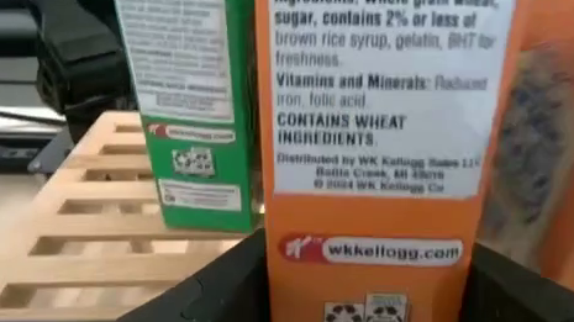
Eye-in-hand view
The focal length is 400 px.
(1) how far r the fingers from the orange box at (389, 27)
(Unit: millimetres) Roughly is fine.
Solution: 63 mm.
